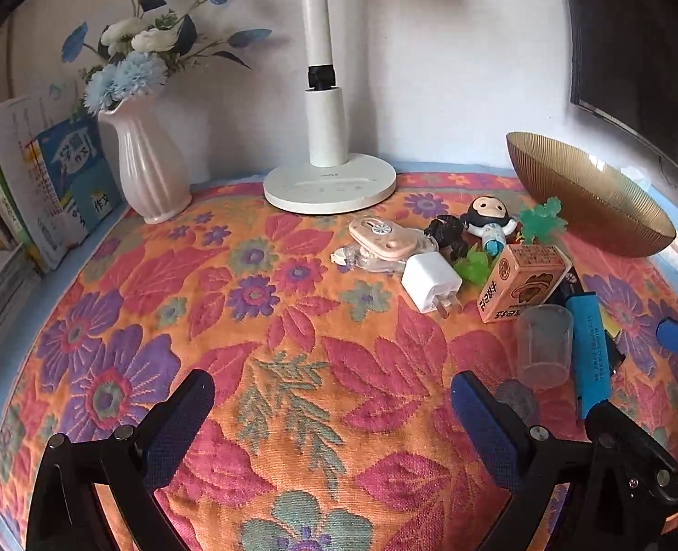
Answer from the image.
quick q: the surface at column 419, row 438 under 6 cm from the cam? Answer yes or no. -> no
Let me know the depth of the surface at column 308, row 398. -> 14 cm
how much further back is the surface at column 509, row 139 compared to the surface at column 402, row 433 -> 17 cm
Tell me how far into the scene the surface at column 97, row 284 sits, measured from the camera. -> 22 cm
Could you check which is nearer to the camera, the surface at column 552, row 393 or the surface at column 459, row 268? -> the surface at column 552, row 393
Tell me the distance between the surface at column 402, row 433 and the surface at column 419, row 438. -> 1 cm
